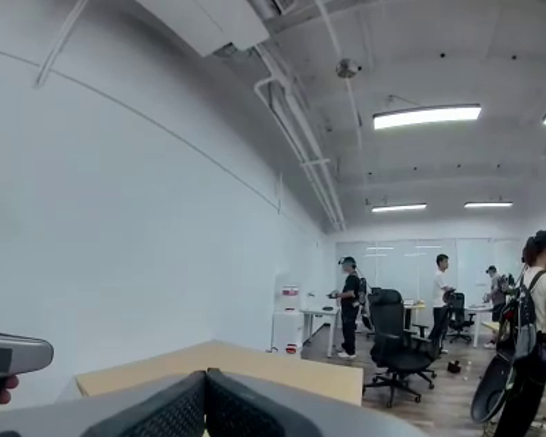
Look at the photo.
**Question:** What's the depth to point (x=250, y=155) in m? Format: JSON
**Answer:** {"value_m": 2.17}

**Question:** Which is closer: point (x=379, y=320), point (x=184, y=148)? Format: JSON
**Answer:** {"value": "point (x=184, y=148)"}

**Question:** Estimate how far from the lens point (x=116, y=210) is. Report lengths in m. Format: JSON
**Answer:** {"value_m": 0.78}

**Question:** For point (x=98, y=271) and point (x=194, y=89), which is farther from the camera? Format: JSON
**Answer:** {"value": "point (x=194, y=89)"}

